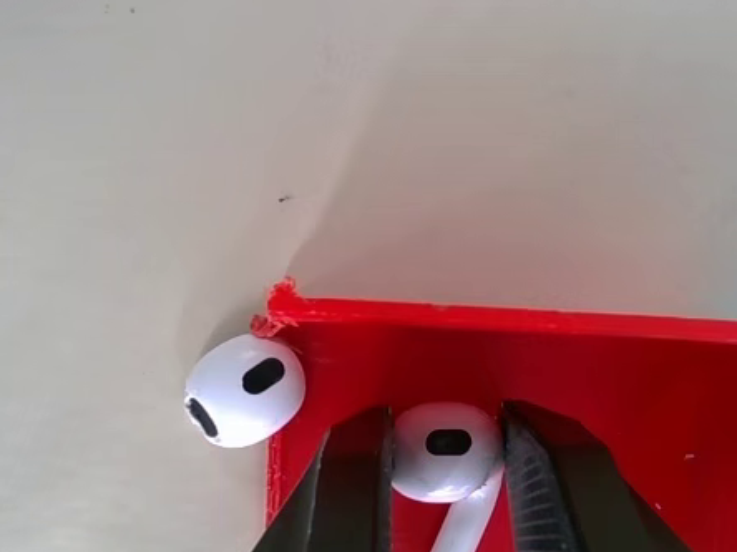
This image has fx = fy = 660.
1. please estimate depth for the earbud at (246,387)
9.7 cm, roughly.
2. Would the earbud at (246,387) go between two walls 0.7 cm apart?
No
